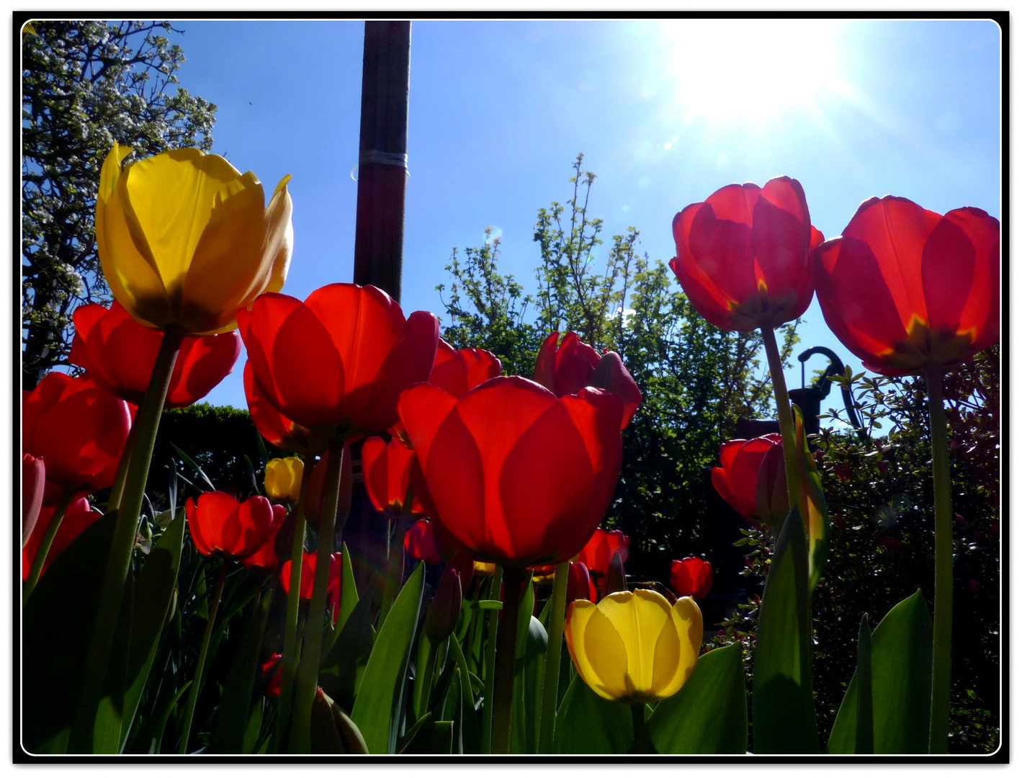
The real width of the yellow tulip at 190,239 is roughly 3 in.
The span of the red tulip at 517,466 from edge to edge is 3 in.
